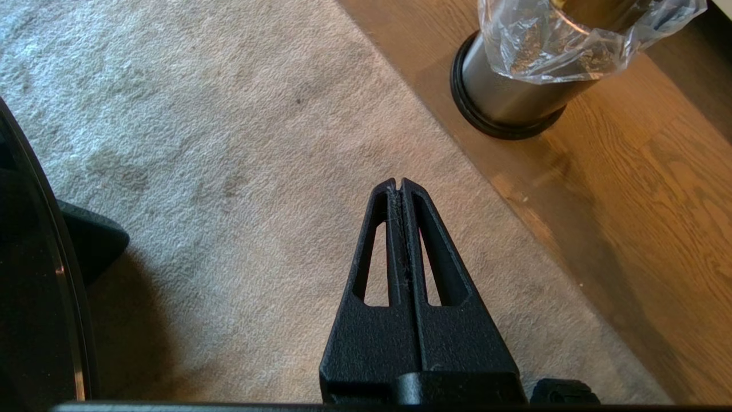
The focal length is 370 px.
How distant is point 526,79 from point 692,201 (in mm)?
521

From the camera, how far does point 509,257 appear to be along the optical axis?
68.2 centimetres

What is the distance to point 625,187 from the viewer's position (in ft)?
2.329

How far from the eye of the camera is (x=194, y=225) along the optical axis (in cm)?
66.5

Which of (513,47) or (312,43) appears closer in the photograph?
(513,47)

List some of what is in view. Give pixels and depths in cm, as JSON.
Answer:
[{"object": "steel bin", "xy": [514, 97], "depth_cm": 59.7}]

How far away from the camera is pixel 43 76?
0.696m

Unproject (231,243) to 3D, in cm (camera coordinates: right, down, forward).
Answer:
(-24.1, 5.2, 66.3)

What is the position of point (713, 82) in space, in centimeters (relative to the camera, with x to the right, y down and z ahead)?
(68.6, -26.3, 74.0)

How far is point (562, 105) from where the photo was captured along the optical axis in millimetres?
617

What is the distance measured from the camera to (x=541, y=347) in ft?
2.177

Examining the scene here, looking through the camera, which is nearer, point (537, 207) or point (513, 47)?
point (513, 47)

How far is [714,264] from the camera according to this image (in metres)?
0.697

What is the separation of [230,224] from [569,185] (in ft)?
2.068

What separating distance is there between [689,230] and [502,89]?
1.529 feet

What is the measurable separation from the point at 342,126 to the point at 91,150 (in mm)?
461

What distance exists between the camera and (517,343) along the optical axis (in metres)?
0.662
